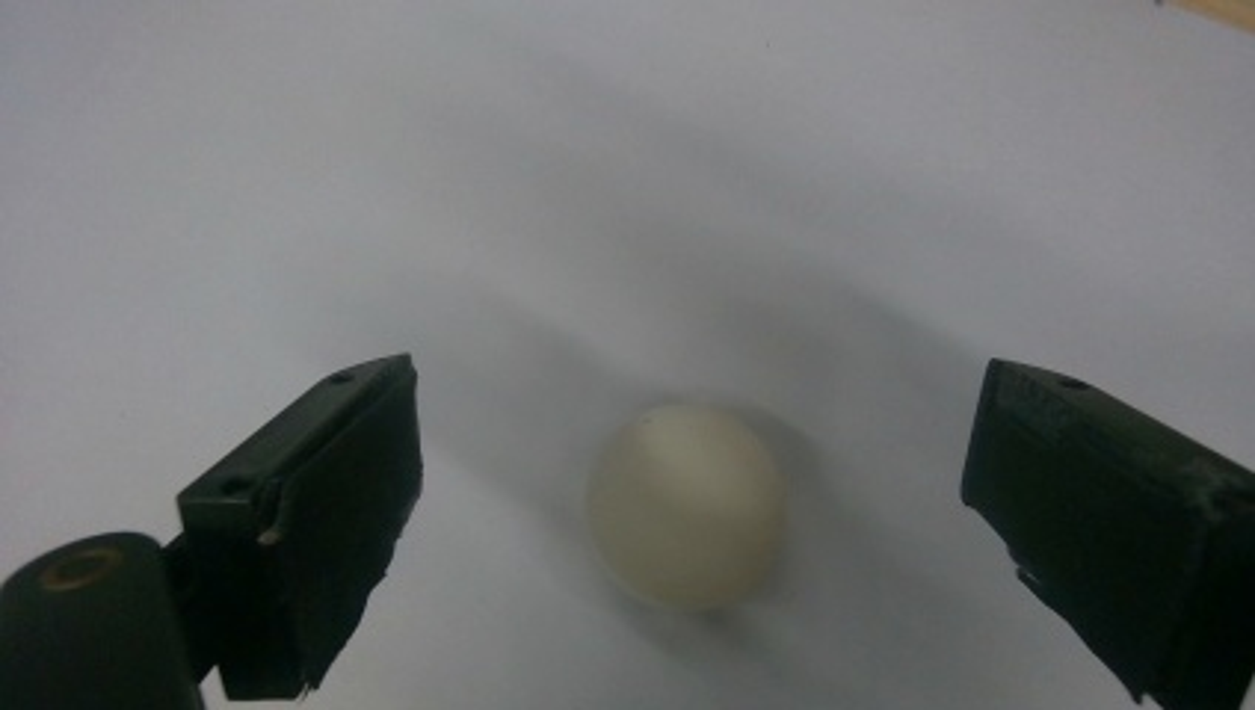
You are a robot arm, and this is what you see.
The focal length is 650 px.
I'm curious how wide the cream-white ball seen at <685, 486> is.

45 mm or so.

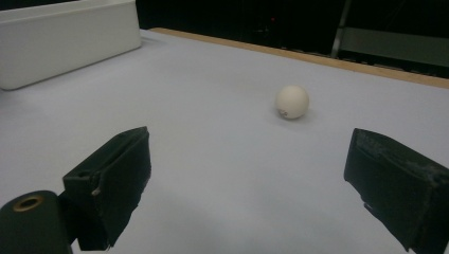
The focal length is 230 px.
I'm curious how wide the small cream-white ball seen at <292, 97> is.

37 mm or so.

